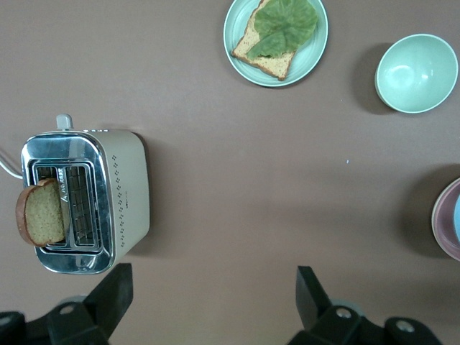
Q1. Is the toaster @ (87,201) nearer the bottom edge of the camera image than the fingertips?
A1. no

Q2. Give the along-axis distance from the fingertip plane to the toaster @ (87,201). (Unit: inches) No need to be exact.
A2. around 13 in

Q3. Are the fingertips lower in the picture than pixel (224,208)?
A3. yes

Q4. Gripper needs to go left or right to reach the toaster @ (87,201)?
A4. left

